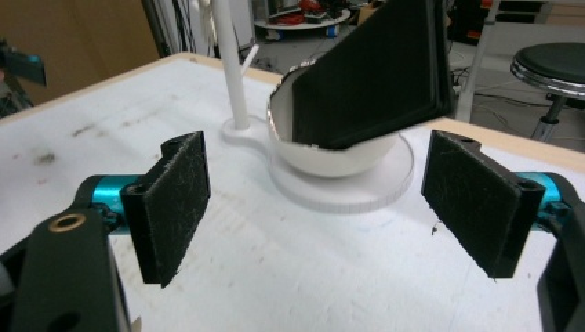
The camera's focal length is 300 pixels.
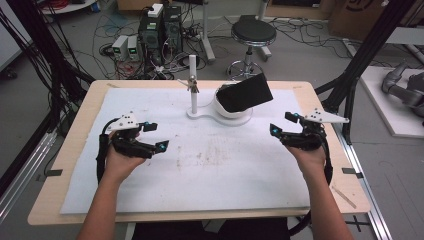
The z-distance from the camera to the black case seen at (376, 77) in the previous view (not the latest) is 21.6 cm.
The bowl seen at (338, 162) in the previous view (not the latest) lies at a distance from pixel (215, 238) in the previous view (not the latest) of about 13.5 cm.
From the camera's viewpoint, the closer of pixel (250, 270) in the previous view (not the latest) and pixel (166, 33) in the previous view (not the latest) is pixel (250, 270) in the previous view (not the latest).
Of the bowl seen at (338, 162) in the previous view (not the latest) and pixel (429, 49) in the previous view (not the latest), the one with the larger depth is the bowl seen at (338, 162) in the previous view (not the latest).
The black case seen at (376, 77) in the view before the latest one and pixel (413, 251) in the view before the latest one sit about 15.1 cm from each other.
